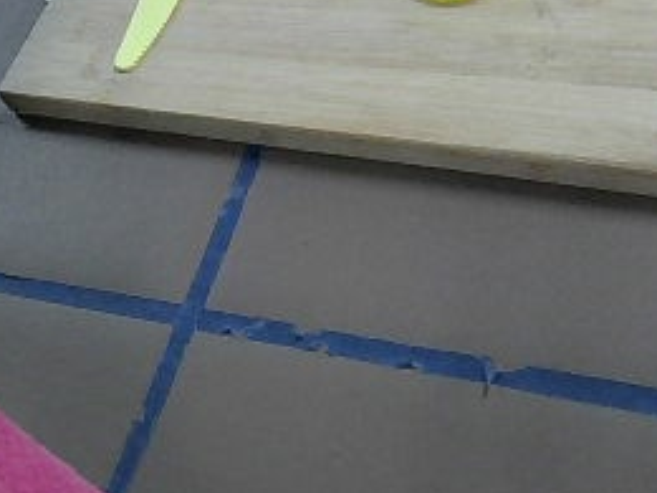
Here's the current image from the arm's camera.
1. need distance the spot at pixel (521, 77) to the spot at pixel (319, 51)
[centimeters] Just the number.
9.1
2. Range to the spot at pixel (521, 77), in centimeters? Just the number.
46.5
3. From where this photo was taken, how far away is the spot at pixel (584, 355), in centimeters? Just the number.
41.2
4. Do you think the spot at pixel (314, 362) or the spot at pixel (39, 104) is closer to the camera?
spot at pixel (314, 362)
5. Depth to the spot at pixel (319, 51), please. [centimeters] Just the number.
50.6
6. Give the depth of the spot at pixel (607, 284) relative to the camera. [centimeters] Just the number.
42.4
